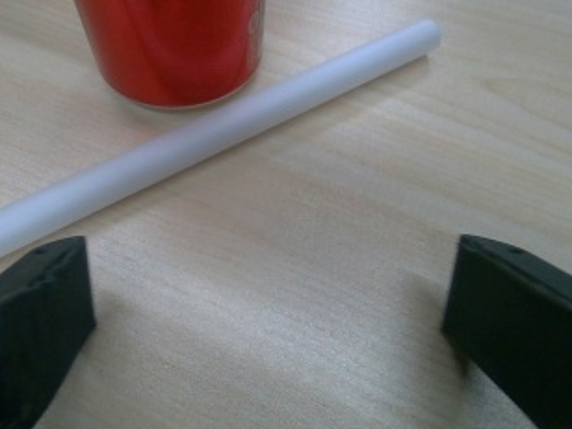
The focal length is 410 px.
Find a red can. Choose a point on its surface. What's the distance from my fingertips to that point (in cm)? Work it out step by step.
Where the fingertips would meet: pixel (261, 246), depth ≈ 11.2 cm
Red can: pixel (177, 47), depth ≈ 11.1 cm
Ahead = object depth - fingertip depth = 11.1 - 11.2 = -0.1 cm
Right of the fingertips ≈ -2.3 cm
Down from the fingertips ≈ -5.5 cm
Straight-line distance = sqrt(ahead^2 + right^2 + down^2) = sqrt((-0.1)^2 + (-2.3)^2 + (-5.5)^2) = 6.0 cm
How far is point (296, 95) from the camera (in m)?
0.13
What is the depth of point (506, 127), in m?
0.13
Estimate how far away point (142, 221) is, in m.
0.11
